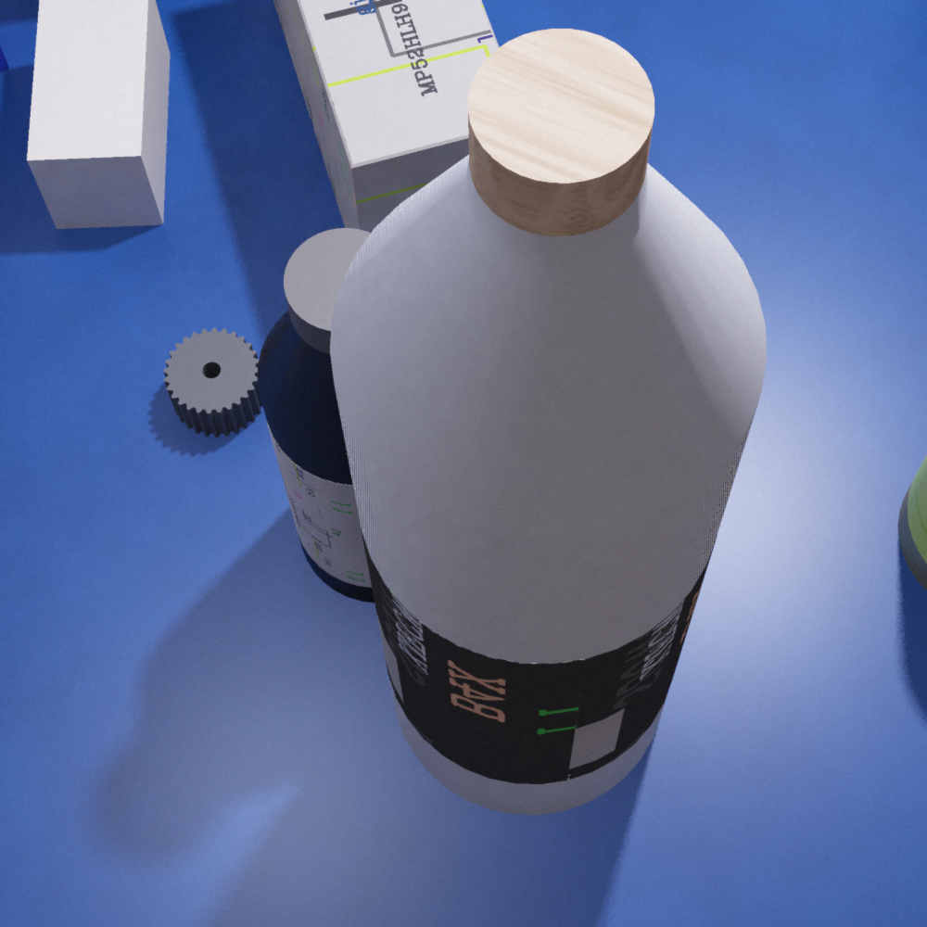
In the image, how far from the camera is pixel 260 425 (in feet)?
1.976

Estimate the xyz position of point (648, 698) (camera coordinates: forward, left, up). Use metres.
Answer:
(0.472, -0.050, -0.064)

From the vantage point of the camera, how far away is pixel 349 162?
0.543 metres

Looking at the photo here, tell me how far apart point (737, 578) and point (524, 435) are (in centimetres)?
27.3

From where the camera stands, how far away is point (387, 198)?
0.562 metres

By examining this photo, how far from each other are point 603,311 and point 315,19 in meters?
0.294

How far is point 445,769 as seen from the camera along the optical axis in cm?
52.7

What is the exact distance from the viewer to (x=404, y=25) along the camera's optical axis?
1.842ft

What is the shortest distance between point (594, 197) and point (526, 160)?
1.3 centimetres

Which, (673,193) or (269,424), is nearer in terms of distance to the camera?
(673,193)

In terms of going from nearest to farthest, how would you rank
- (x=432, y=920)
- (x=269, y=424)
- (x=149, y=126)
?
(x=269, y=424) < (x=432, y=920) < (x=149, y=126)

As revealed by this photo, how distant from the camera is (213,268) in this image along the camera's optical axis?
24.73 inches

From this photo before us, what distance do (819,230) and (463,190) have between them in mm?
353

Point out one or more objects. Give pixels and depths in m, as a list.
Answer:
- gear (214, 382): 0.588 m
- bottle (543, 428): 0.317 m

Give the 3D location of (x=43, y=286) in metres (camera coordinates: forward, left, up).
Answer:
(0.626, 0.151, 0.064)

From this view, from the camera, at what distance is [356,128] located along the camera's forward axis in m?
0.546

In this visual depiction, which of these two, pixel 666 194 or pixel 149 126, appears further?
pixel 149 126

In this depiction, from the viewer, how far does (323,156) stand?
643 millimetres
